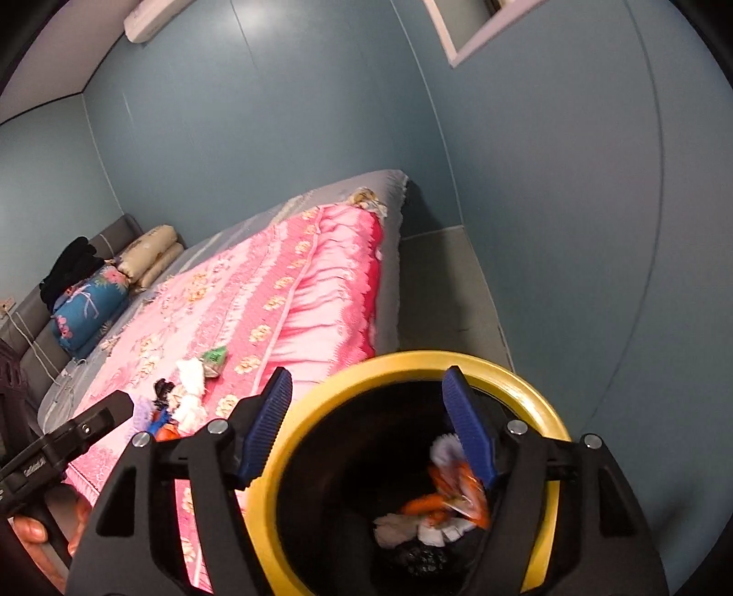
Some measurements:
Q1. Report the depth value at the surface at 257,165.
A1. about 62.2 inches

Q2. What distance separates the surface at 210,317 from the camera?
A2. about 26.0 inches

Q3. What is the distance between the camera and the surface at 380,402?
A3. about 11.1 inches

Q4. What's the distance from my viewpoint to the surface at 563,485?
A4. about 2.4 inches

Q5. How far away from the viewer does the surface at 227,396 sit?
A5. about 16.4 inches

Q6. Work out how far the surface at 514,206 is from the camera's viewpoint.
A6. about 20.4 inches

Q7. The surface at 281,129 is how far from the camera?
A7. about 56.1 inches

